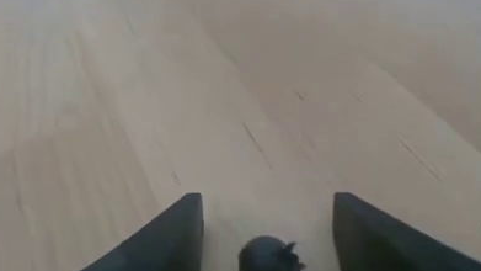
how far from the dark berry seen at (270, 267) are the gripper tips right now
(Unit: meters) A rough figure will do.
roughly 0.02 m
